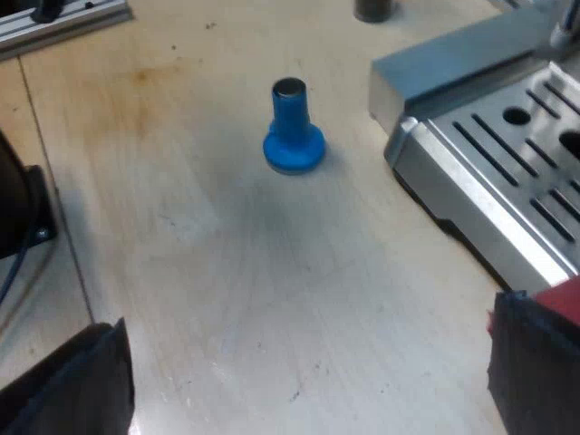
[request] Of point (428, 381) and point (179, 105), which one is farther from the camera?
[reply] Point (179, 105) is further away.
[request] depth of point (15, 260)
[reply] About 40.0 cm.
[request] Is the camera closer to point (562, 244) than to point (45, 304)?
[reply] yes
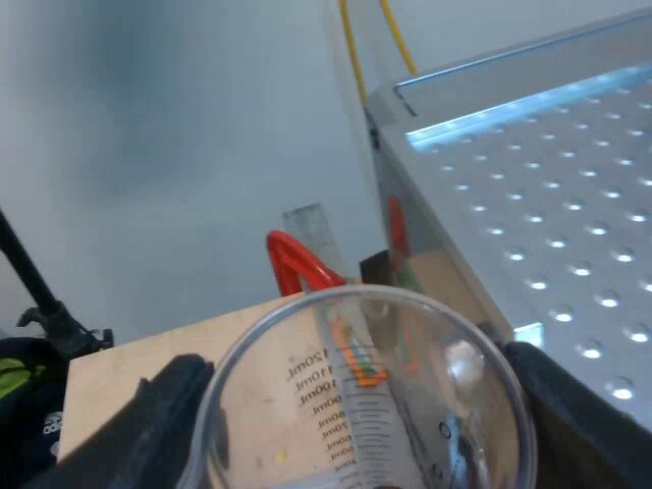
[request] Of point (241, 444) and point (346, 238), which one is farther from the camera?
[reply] Point (346, 238) is further away.
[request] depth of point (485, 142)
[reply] About 32.1 cm.
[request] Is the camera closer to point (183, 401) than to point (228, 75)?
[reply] yes
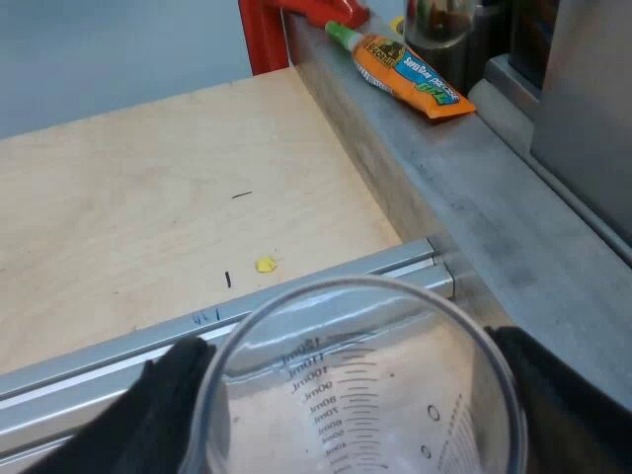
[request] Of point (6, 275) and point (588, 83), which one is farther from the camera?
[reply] Point (6, 275) is further away.
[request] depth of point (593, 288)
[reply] About 21.3 cm.
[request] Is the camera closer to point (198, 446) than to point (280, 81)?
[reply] yes
